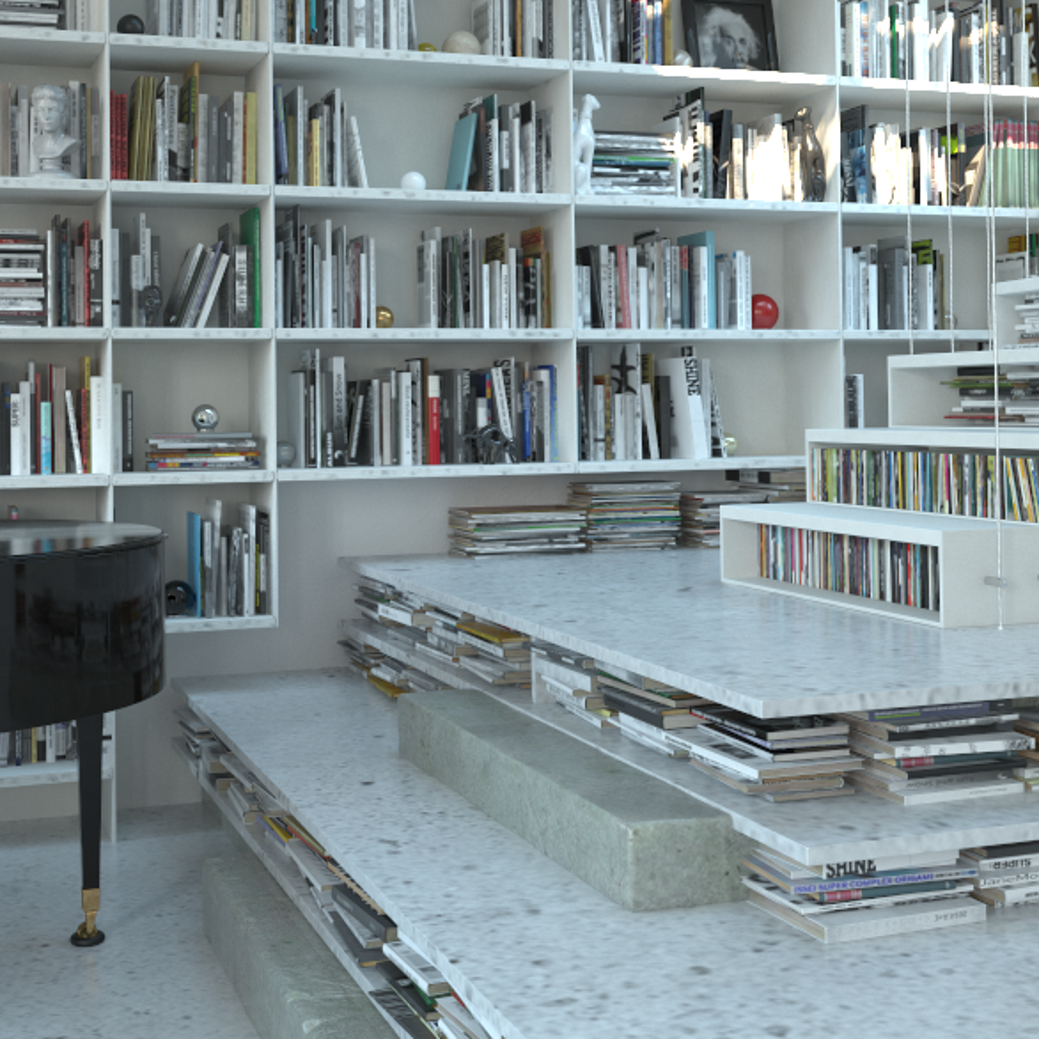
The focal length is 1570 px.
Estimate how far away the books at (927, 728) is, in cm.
245.2
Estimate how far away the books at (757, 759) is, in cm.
247.0
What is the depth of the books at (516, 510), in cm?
445.9
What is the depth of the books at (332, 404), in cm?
427.6
